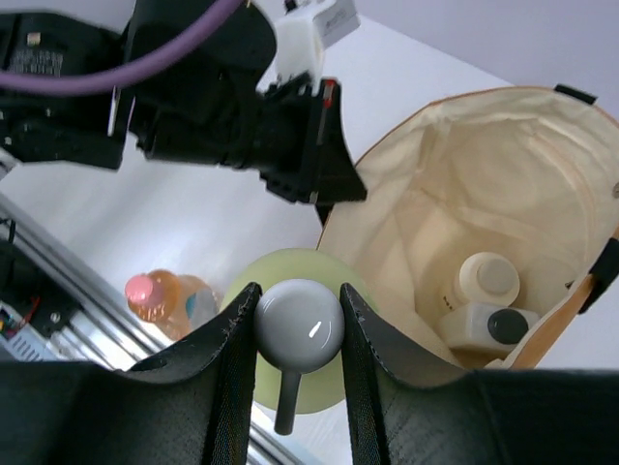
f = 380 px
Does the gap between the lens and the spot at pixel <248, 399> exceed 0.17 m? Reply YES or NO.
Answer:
NO.
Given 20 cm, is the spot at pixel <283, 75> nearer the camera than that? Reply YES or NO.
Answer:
NO.
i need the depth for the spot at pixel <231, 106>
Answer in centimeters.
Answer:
22.1 cm.
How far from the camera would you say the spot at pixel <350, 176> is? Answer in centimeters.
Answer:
33.1 cm.
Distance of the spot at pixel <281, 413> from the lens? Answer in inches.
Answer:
4.8 in.
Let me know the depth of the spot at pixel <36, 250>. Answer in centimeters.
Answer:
64.4 cm.
